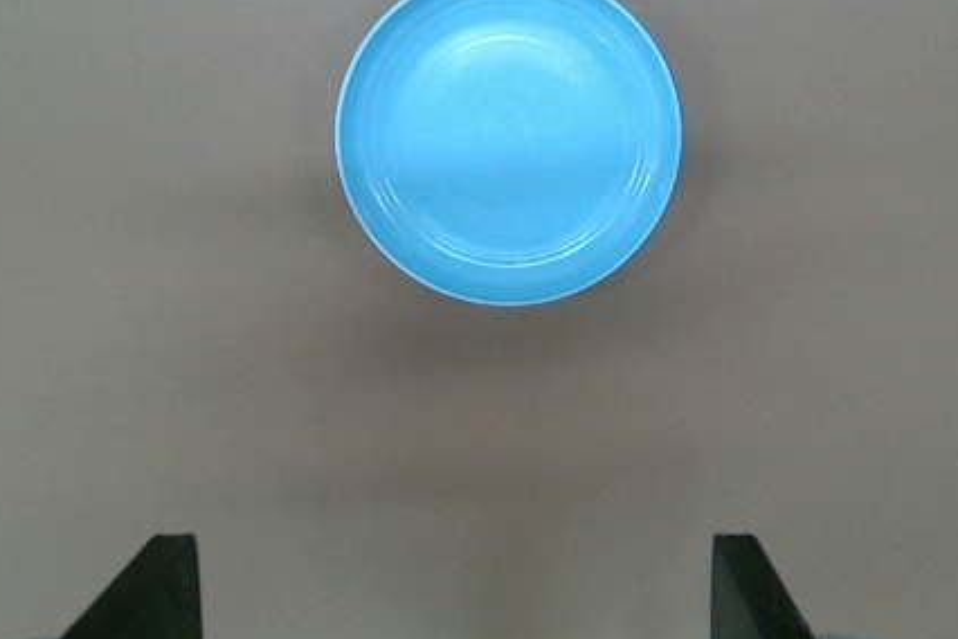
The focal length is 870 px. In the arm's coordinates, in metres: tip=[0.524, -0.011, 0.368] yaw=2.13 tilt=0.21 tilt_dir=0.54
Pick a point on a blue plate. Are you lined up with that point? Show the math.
Blue plate: at (509, 111)
Going straight down, the gripper lands at: (496, 147)
Offset right in the image ≈ 0.007 m
Offset up in the image ≈ 0.021 m
Image right, in the arm's axes = (cos(yaw), sin(yaw)) = (cos(2.13), sin(2.13)) = (-0.531, 0.848)
Image up, in the arm's axes = (-sin(yaw), cos(yaw)) = (-0.848, -0.531)
Move = offset right · image right + offset up · image up = 0.007 · (-0.531, 0.848) + 0.021 · (-0.848, -0.531) = (-0.022, -0.005) m
Goal = tip + move = (0.524, -0.011) + (-0.022, -0.005) = (0.502, -0.016) m
Length of the move = √((-0.022)² + (-0.005)²) = 0.023 m
Lined up (within 0.02 m)? 0.023 ≥ 0.02, so no
